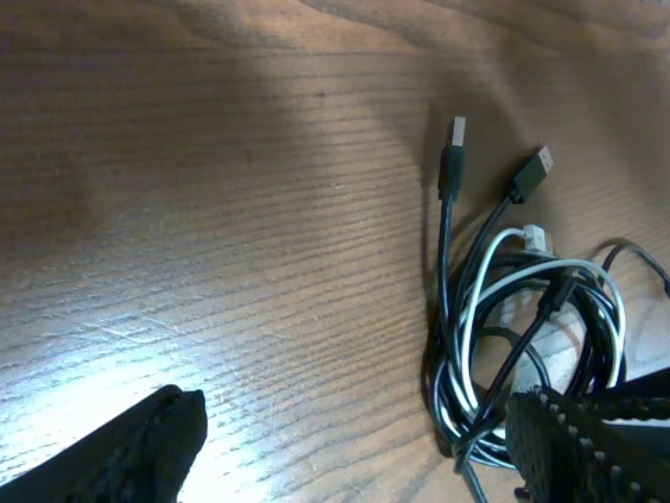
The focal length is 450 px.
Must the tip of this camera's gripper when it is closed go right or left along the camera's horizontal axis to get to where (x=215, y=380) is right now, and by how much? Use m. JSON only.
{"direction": "left", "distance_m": 0.046}

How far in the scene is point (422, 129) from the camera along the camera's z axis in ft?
0.67

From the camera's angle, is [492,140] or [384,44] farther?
[492,140]

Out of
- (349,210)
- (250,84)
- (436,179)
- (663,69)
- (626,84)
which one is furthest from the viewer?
(663,69)

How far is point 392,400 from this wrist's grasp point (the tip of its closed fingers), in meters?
0.12

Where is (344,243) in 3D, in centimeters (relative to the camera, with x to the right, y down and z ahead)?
(0.4, -0.3, 18.5)

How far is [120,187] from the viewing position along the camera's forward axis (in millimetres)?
142

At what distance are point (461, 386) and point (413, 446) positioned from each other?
3.7cm

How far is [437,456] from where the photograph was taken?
22.3cm

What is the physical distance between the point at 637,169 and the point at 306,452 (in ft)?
0.98

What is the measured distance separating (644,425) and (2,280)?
228 mm

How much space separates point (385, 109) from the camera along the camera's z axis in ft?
0.63

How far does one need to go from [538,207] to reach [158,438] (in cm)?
23.2

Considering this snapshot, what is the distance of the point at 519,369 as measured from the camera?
248mm

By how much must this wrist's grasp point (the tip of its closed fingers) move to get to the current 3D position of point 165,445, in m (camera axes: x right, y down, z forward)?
(-0.037, 0.003, -0.007)

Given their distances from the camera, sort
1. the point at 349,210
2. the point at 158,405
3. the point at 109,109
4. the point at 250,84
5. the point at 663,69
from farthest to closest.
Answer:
the point at 663,69, the point at 349,210, the point at 250,84, the point at 109,109, the point at 158,405

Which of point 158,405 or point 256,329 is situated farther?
point 256,329

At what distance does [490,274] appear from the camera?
22.9 cm

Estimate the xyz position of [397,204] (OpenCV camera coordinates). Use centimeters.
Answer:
(2.7, -2.1, 19.9)

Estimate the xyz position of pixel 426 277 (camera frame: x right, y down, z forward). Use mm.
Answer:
(43, 12, 211)

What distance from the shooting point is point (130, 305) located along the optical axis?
0.476ft

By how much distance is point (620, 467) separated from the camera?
0.06 metres

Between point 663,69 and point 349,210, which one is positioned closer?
point 349,210

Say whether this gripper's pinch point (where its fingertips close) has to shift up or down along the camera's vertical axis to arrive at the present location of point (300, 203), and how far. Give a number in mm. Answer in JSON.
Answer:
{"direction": "up", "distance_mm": 52}

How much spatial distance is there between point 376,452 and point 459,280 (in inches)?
3.46

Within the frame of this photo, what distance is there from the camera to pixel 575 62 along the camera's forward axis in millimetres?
266

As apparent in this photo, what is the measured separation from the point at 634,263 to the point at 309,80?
284mm
